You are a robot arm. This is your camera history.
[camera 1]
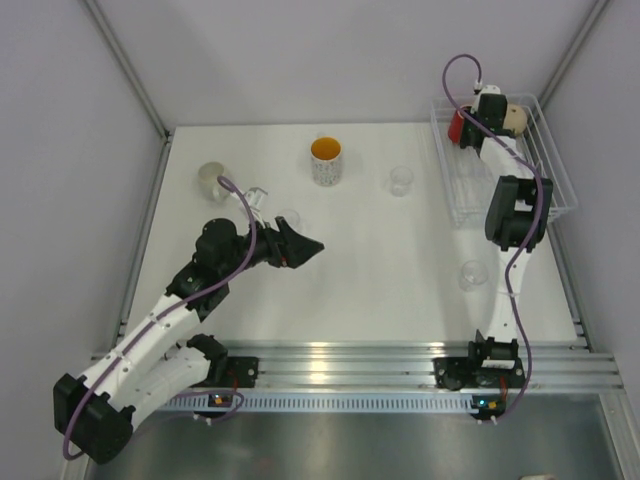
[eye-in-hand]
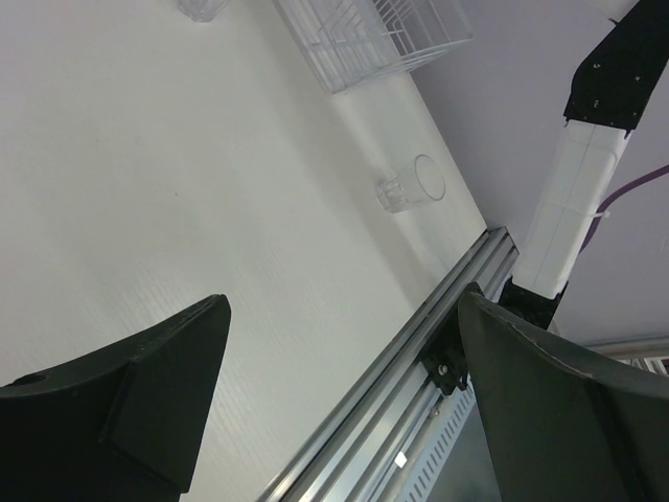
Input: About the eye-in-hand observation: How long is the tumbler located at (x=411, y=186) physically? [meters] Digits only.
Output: 0.09
